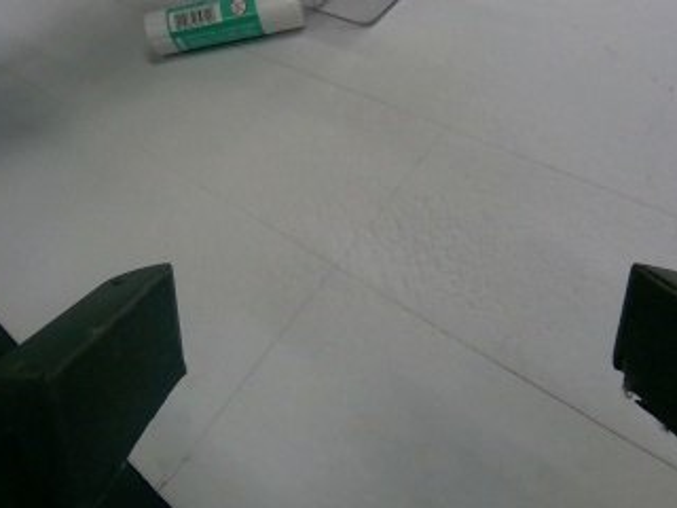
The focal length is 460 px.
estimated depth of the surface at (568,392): 15.9 cm.
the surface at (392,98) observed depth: 24.6 cm.
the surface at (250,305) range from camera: 20.1 cm.
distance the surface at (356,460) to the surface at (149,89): 24.8 cm.
